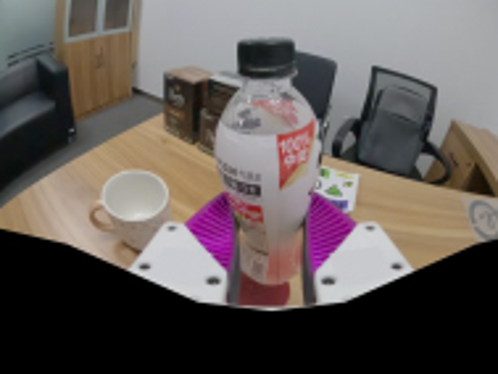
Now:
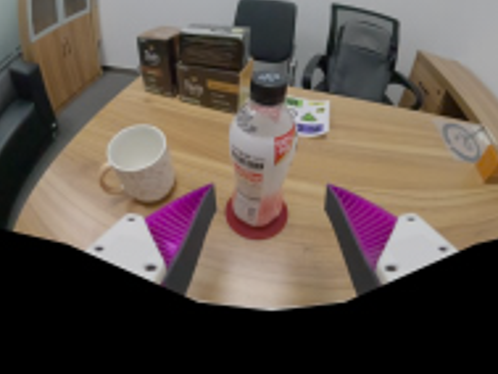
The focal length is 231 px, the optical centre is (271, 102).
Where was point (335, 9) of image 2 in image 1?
[375, 72]
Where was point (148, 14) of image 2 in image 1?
[188, 49]
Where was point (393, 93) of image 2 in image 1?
[423, 164]
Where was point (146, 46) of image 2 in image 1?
[172, 84]
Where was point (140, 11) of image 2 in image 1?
[180, 44]
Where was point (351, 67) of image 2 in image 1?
[385, 134]
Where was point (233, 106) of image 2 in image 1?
hidden
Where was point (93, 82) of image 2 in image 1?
[121, 102]
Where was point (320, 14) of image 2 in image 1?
[360, 78]
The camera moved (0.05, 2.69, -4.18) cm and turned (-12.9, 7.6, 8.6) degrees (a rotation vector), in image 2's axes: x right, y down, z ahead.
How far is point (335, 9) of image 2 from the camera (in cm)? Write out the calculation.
In image 1: (375, 72)
Lens distortion: too large to triangulate
Estimated depth: about 118.3 cm
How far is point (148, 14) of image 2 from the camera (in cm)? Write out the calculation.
In image 1: (188, 49)
Lens distortion: too large to triangulate
Estimated depth: about 168.4 cm
